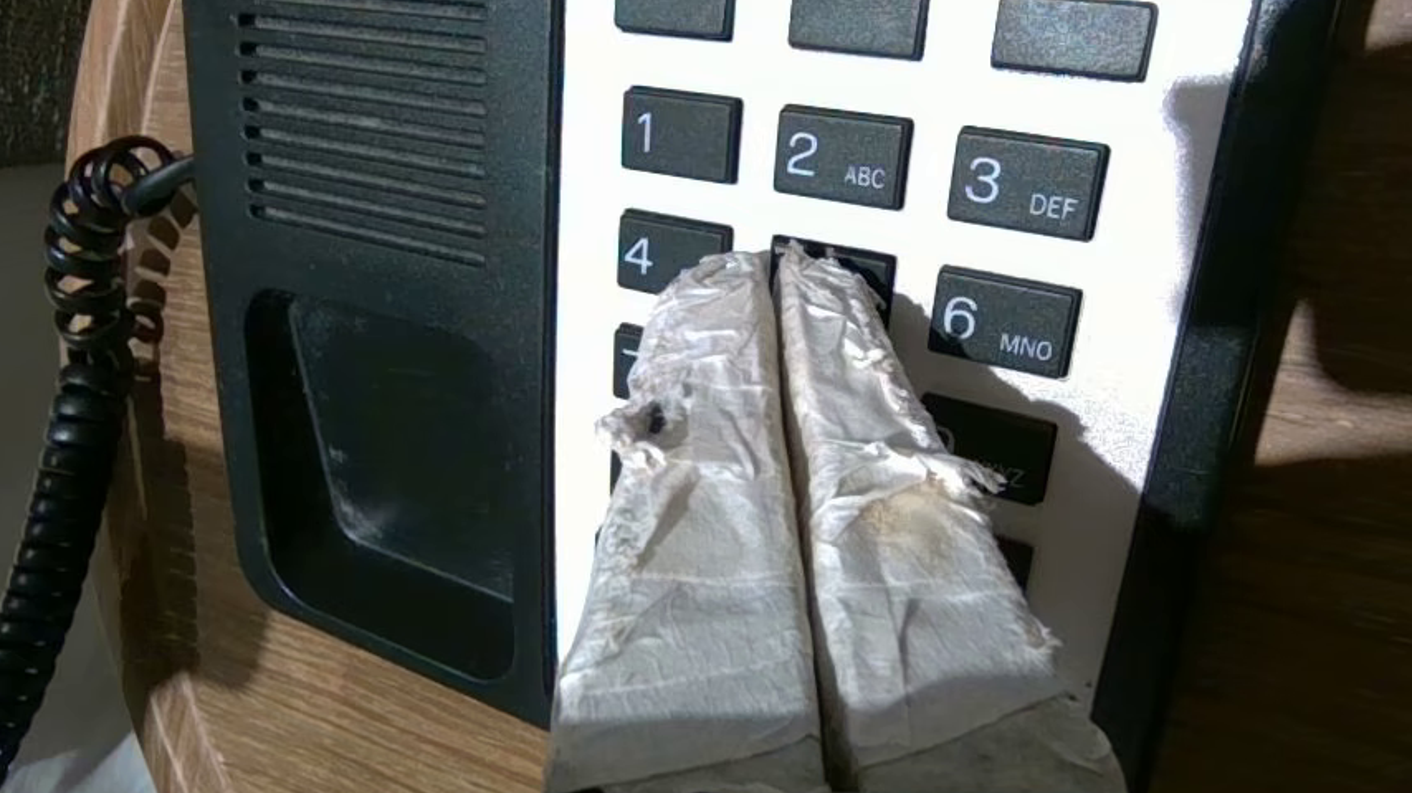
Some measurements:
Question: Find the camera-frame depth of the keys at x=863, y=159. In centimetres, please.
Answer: 11.6

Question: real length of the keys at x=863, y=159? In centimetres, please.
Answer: 1.5

